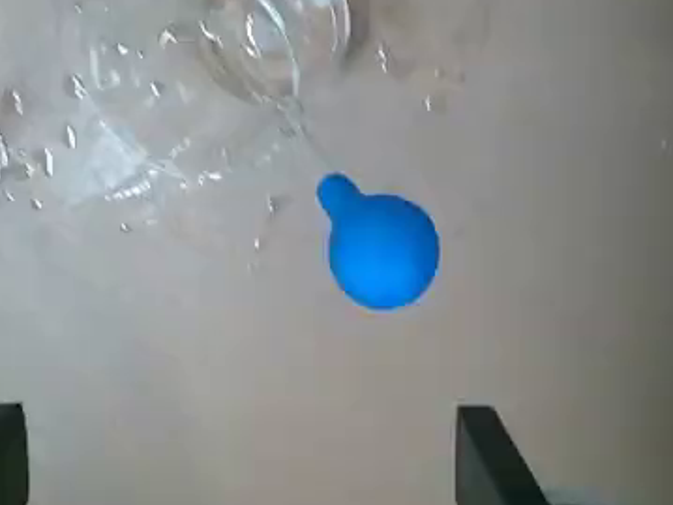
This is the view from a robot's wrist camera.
Compared with the jaws, the pipette at (383, 250) is off to the right.
Looking down the gripper's axis, the fingertips are behind the pipette at (383, 250) by 5.5 centimeters.
